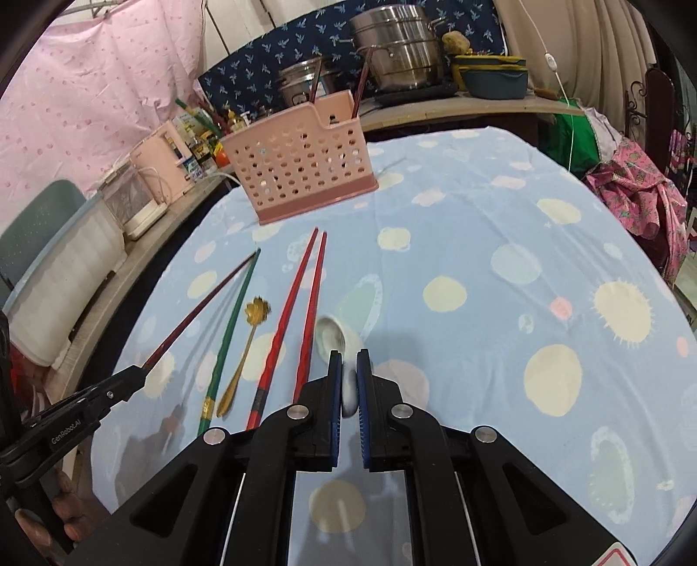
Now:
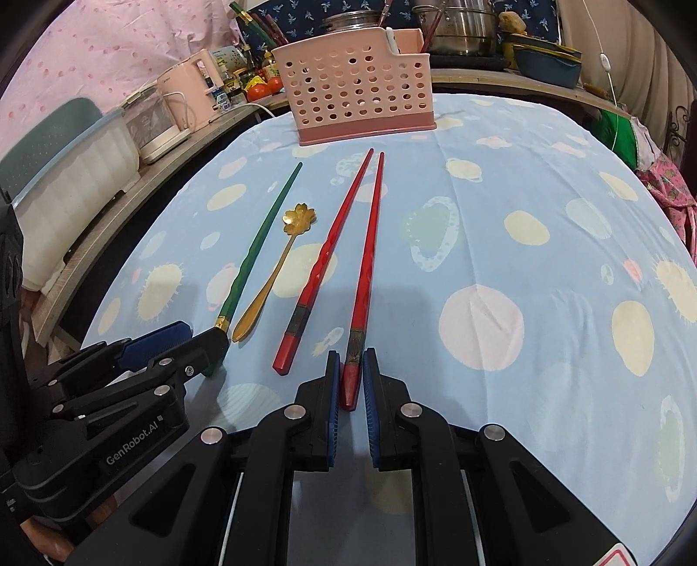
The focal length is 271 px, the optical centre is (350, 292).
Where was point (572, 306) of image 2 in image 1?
[481, 366]
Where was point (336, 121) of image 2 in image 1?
[286, 199]
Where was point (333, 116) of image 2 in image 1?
[283, 196]
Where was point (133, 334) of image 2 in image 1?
[143, 410]
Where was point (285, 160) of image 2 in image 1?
[247, 244]
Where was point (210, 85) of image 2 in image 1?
[179, 156]
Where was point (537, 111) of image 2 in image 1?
[483, 140]
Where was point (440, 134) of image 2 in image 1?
[380, 196]
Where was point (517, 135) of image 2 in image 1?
[455, 179]
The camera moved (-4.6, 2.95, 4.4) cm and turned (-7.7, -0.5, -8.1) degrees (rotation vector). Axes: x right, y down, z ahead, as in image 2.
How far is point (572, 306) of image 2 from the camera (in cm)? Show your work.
Match in image 1: (481, 366)
Lens distortion: too large to triangulate
Estimated depth ~ 11.4 cm
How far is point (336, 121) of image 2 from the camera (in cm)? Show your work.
Match in image 1: (286, 199)
Lens distortion: too large to triangulate
Estimated depth ~ 29.3 cm
